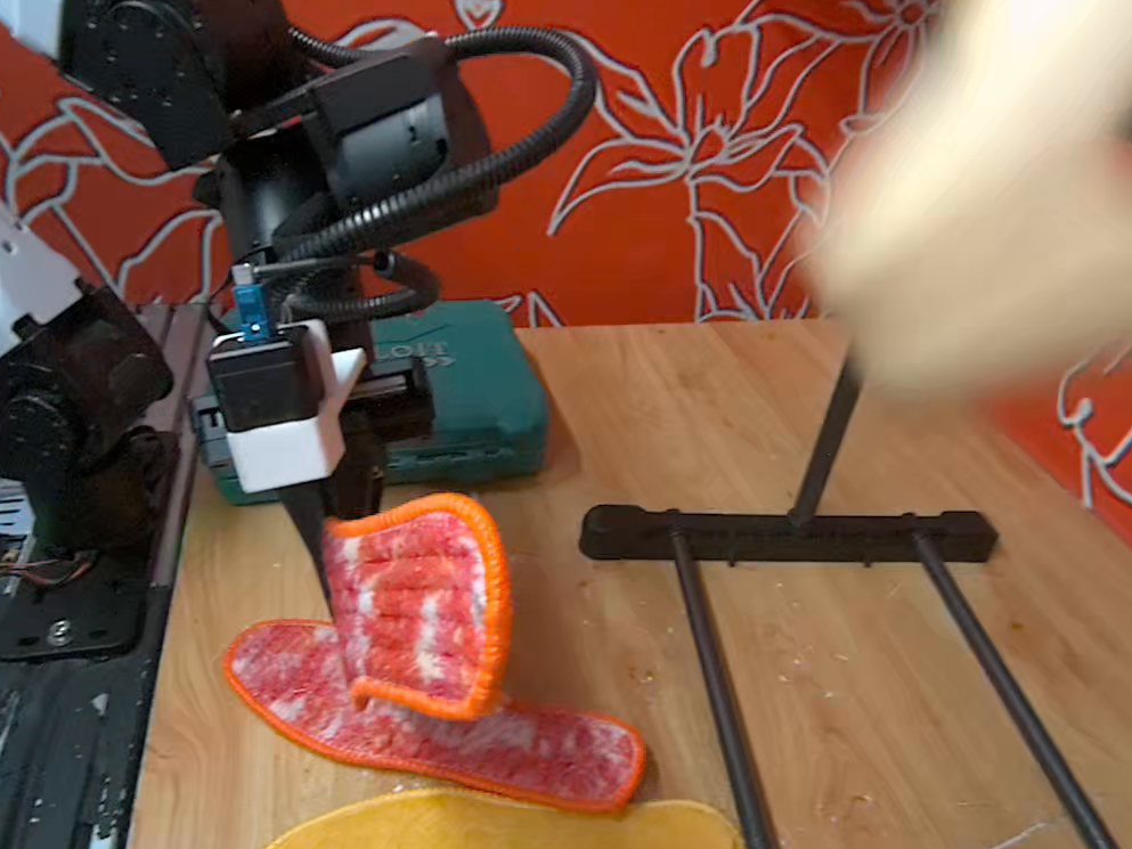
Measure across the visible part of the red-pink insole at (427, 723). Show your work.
Actual size ≈ 23.9 cm
Opposite edges: (226, 656), (632, 792)
Apparent size = √((632 − 226)² + (792 − 656)²) = 428 px
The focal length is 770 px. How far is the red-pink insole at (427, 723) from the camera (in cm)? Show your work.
Distance = focal length × actual size / apparent size = 770 × 23.9 / 428 = 43.0 cm
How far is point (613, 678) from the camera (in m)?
0.468
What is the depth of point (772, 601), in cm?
53.1
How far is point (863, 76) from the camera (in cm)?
78.8
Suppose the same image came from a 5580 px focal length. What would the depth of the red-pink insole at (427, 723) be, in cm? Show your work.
Distance = focal length × actual size / apparent size = 5580 × 23.9 / 428 = 311.6 cm
